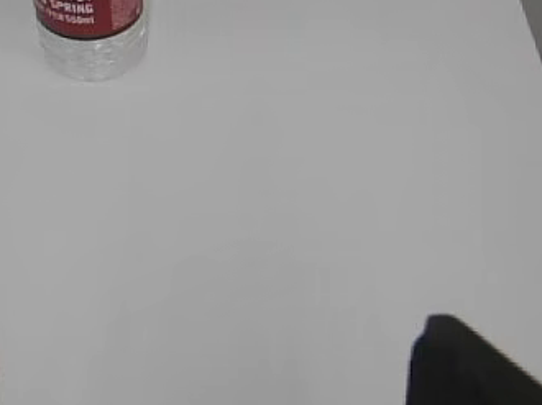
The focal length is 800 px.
| the surface at x=2, y=12 ↔ the surface at x=411, y=141 distance | 27 centimetres. |
| the surface at x=275, y=277 ↔ the surface at x=334, y=97 distance | 13 centimetres. |
| the surface at x=199, y=122 ↔ the surface at x=207, y=358 distance | 15 centimetres. |
| viewer distance to the surface at x=411, y=141 | 46 centimetres. |
| more distant of the surface at x=275, y=277 / the surface at x=2, y=12 | The surface at x=2, y=12. |
| the surface at x=130, y=161 depth value | 44 centimetres. |
| the surface at x=199, y=122 z distance from camera | 46 centimetres. |
